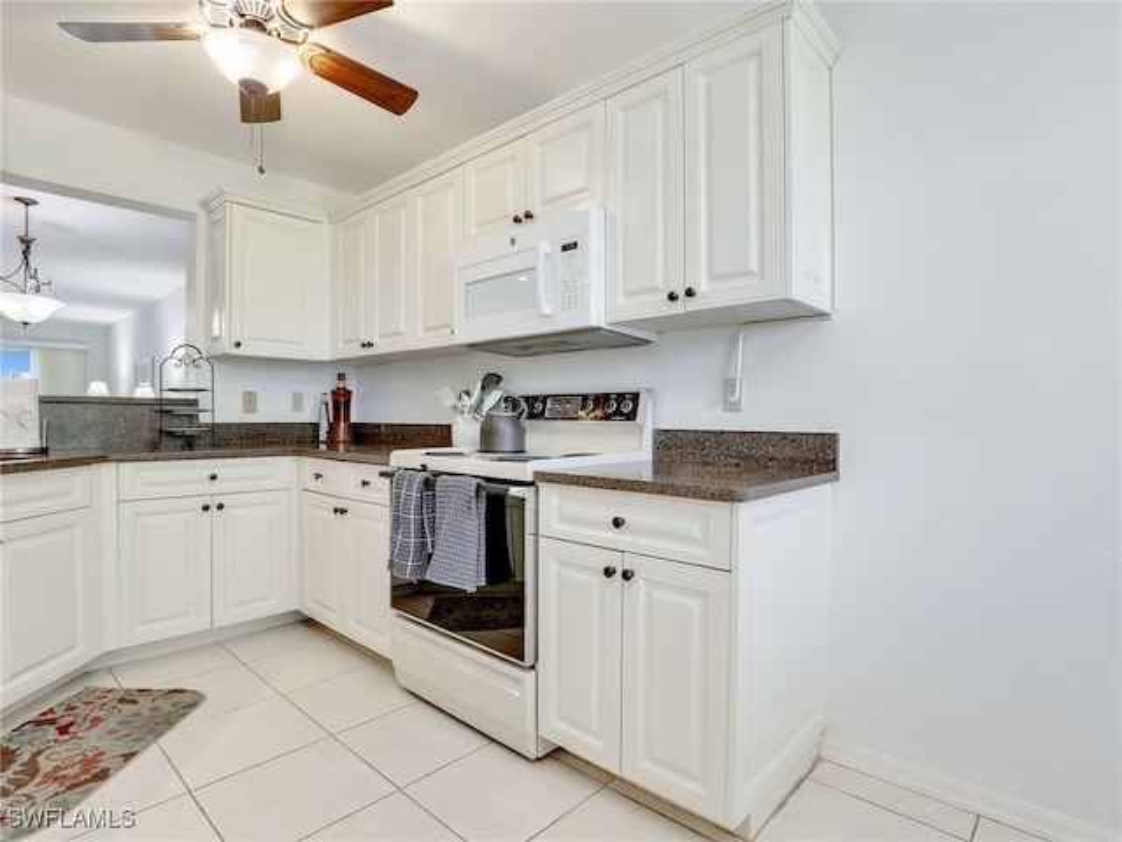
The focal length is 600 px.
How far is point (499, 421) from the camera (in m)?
2.287
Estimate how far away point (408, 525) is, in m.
1.977
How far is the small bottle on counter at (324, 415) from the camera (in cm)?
345.7
